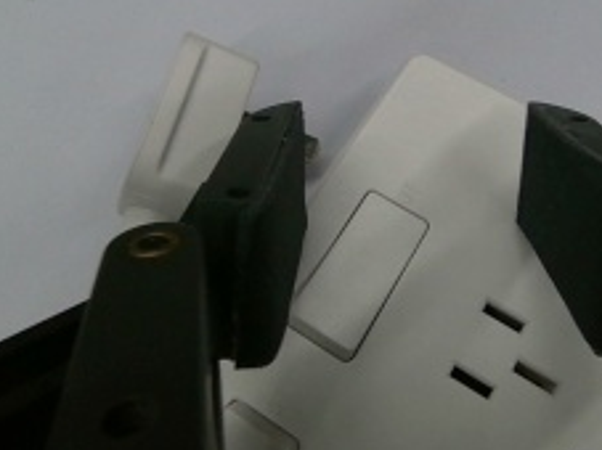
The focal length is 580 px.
Is the rocker switch located at (361, 271) thinner than 1 in across?
Yes
Which way should someone move the white power strip located at (438, 266) so it appears centred left-to-right in the photo, with the camera unchanged?
Left
